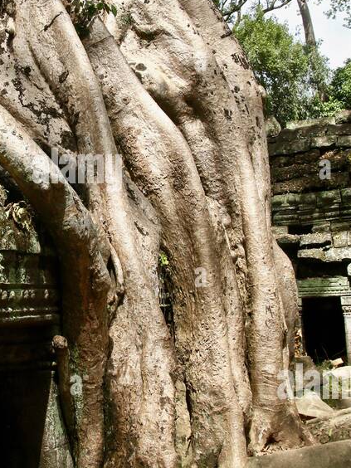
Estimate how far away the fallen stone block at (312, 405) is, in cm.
641.4
